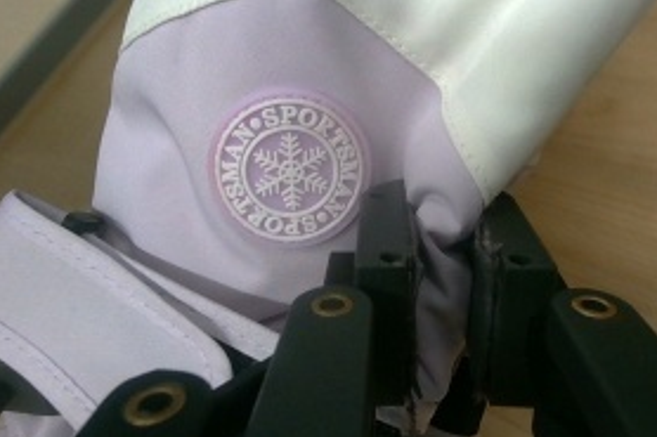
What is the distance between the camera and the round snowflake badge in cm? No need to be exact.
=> around 9 cm
